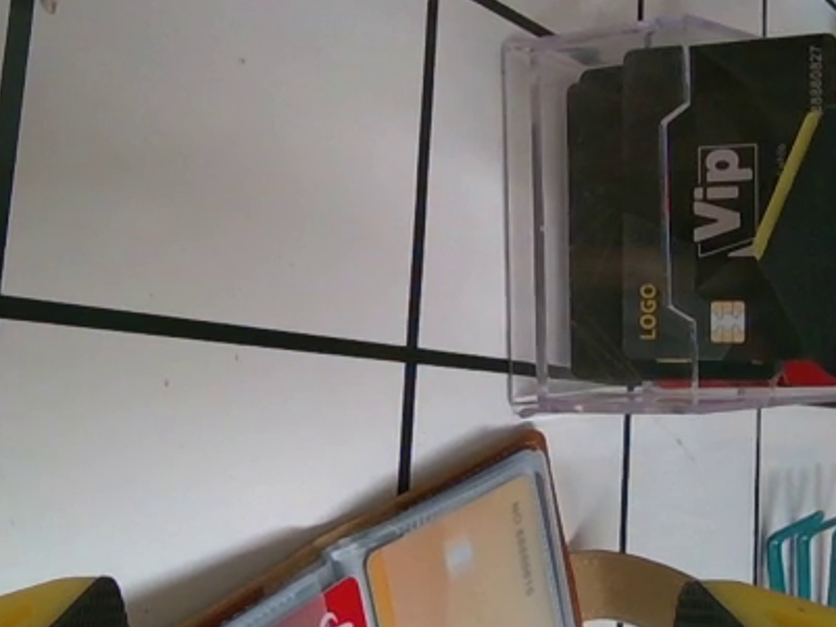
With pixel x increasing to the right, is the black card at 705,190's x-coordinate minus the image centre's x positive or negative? Positive
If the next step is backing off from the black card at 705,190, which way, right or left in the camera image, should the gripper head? Left
